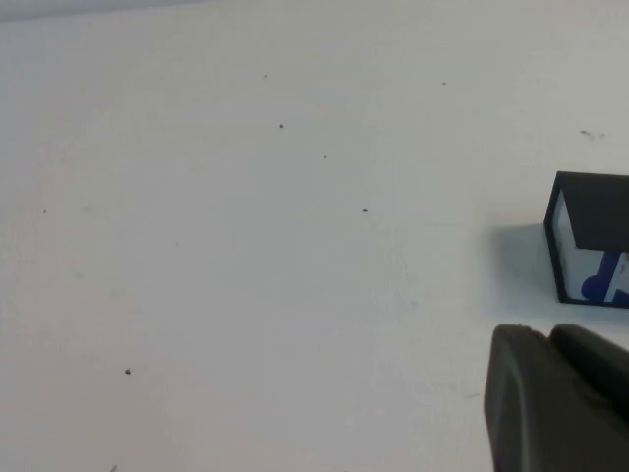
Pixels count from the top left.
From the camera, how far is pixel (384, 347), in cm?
The camera is 26.1 cm from pixel (384, 347).
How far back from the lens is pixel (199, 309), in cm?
28.6 cm, roughly.
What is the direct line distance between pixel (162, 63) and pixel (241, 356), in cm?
Straight line: 30.3 cm.
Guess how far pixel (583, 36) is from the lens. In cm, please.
The camera is 44.9 cm from pixel (583, 36).
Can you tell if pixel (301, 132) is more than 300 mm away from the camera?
Yep.
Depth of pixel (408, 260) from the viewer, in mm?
That's 297 mm.
